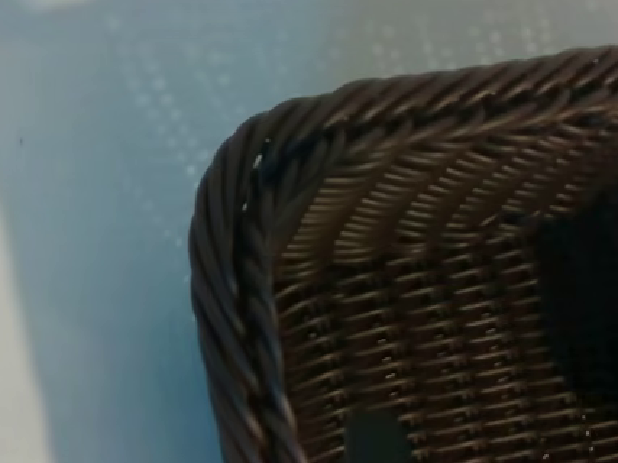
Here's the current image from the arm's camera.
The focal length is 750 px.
which of the point at [223, 355] and the point at [562, 369] does the camera see from farther away
Reply in plain English.
Answer:
Of the pair the point at [223, 355] and the point at [562, 369], the one farther out is the point at [562, 369].
Has the point at [138, 417] got more than 0.2 metres of space between it and the camera?
Answer:
No.
I need the actual distance from the point at [526, 439] to the point at [413, 58], not the on-screen one. Reply in plain English.
Answer:
The segment joining the point at [526, 439] and the point at [413, 58] has a length of 0.081 metres.
What's the length of the vector from the point at [589, 321] to the point at [462, 148]? Reply in plain English.
Answer:
A string stretched from the point at [589, 321] to the point at [462, 148] would measure 0.060 metres.
